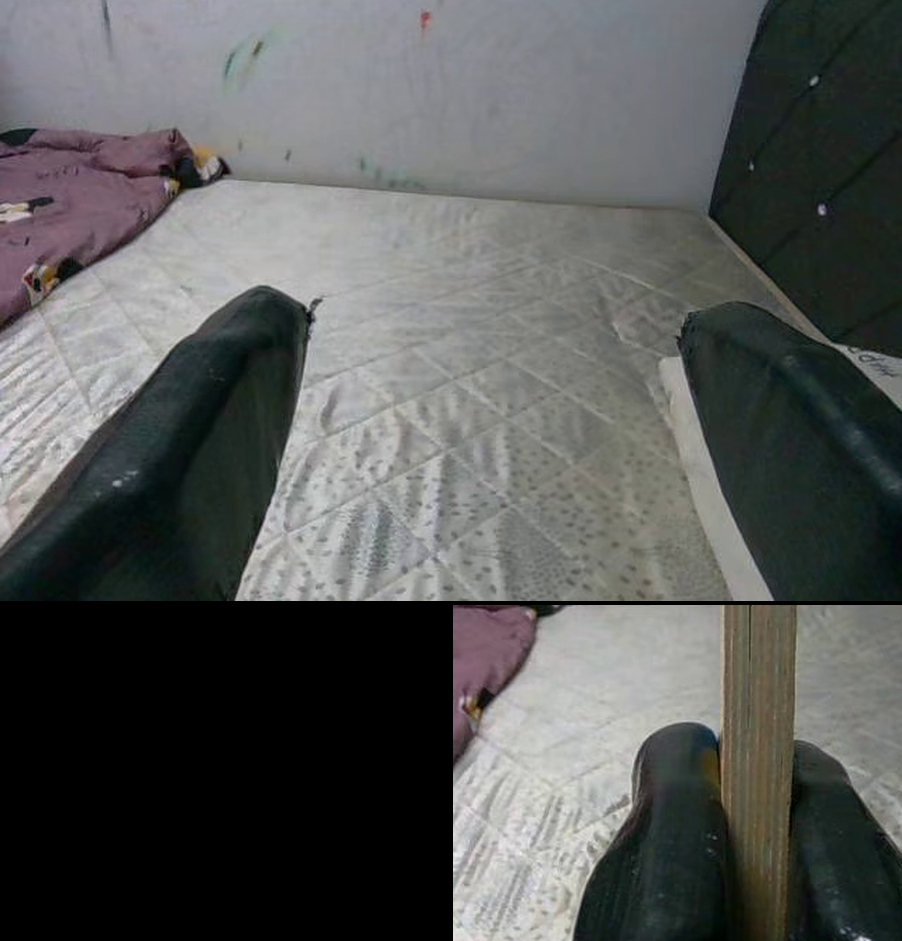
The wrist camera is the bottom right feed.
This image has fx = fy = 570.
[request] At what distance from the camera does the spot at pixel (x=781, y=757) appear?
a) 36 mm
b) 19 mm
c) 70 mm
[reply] c
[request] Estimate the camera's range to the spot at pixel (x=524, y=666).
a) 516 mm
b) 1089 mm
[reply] b
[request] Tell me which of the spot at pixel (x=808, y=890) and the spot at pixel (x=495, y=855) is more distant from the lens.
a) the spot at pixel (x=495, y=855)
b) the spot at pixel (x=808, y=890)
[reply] a
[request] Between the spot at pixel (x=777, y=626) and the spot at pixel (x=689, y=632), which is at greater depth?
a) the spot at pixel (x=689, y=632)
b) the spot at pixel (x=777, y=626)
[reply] a
